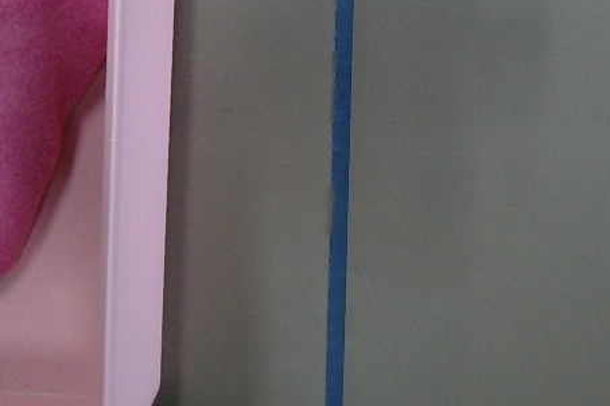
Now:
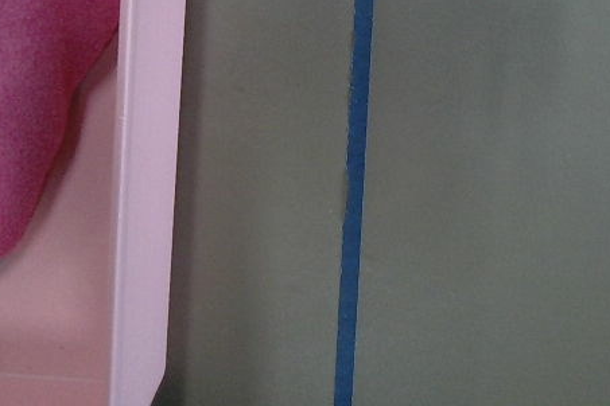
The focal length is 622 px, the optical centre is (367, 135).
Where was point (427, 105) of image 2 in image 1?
[408, 120]
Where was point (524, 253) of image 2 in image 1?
[506, 261]
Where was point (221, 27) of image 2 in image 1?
[208, 51]
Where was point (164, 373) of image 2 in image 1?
[160, 386]
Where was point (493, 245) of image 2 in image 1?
[475, 254]
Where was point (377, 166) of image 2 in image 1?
[361, 180]
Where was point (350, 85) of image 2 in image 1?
[333, 103]
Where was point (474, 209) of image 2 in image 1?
[456, 219]
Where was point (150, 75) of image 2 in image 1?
[138, 99]
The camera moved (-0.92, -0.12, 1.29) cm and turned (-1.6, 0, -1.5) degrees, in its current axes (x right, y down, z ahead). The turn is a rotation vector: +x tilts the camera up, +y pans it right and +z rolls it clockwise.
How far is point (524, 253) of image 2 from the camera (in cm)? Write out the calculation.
In image 1: (506, 261)
Lens distortion: small
With the camera's turn undone = (506, 261) rotated by (1.6, 0, 1.5) degrees = (502, 247)
Disparity in x = 502 - 524 = -22 px
Pixels from centre = 502 - 367 = 135 px
Depth = (focal length * move right - pixels from centre * move ahead) / disparity = (622 * (-0.92) - 135 * 1.29) / (-22) = (-572.24 - 174.15) / (-22) = -746.39 / (-22) = 33.9 cm
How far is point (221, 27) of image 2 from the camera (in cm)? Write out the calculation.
In image 1: (208, 51)
Lens distortion: small
With the camera's turn undone = (208, 51) rotated by (1.6, 0, 1.5) degrees = (210, 29)
Disparity in x = 210 - 221 = -11 px
Pixels from centre = 210 - 367 = -157 px
Depth = (focal length * move right - pixels from centre * move ahead) / disparity = (622 * (-0.92) - (-157) * 1.29) / (-11) = (-572.24 - (-202.53)) / (-11) = -369.71 / (-11) = 33.6 cm
